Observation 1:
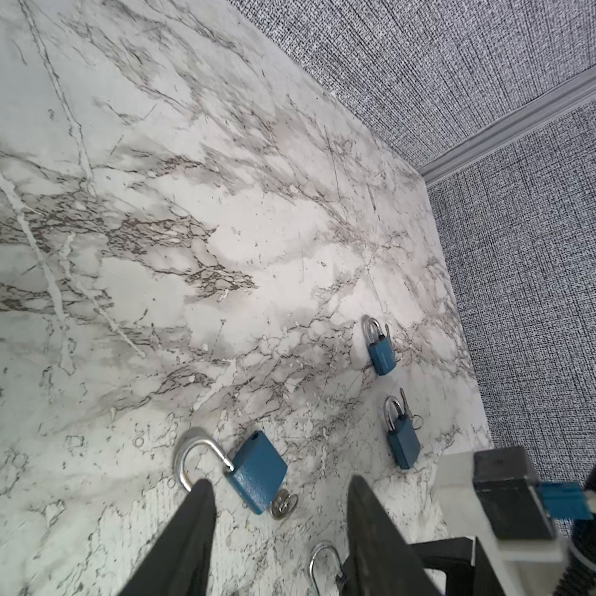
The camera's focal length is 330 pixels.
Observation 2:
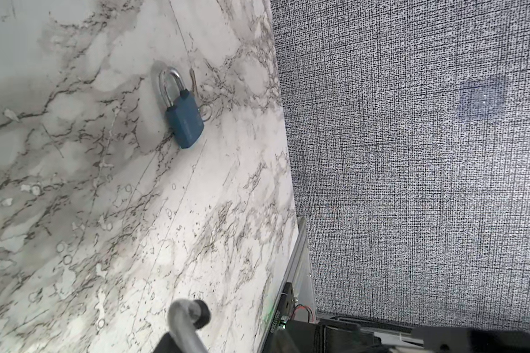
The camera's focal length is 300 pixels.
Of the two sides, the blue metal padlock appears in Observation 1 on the right.
